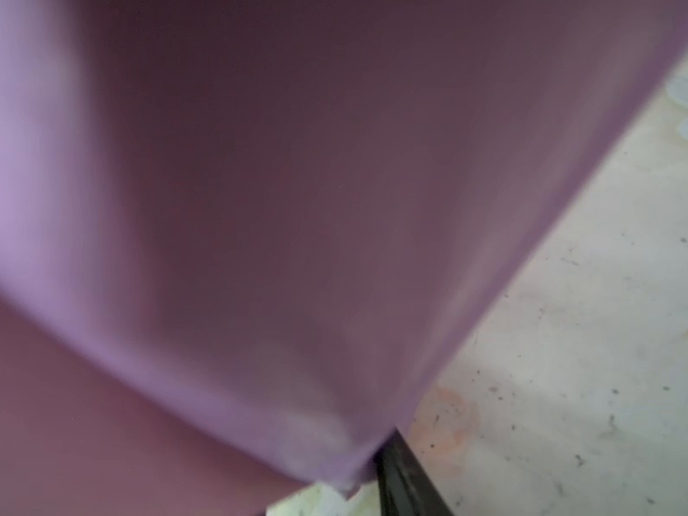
<question>How far away from the viewer does the point at 567,279 sit, in centimeters? Digits only.</question>
<answer>19.4</answer>
<question>The point at 535,387 — depth, in centimeters? Digits only.</question>
<answer>16.3</answer>
<question>Let me know the depth of the point at 587,249. Give it in centimeters. Digits only.</question>
<answer>20.3</answer>
<question>what is distance of the point at 518,433 to the camera
Give it in centimeters. Digits only.</question>
<answer>15.3</answer>
<question>how far is the point at 535,387 from the point at 540,417 in real life
Give it in centimeters. Digits only.</question>
<answer>1.4</answer>
<question>From the camera's viewpoint, is the point at 540,417 closer in than the point at 561,260? Yes or no?</question>
<answer>Yes</answer>
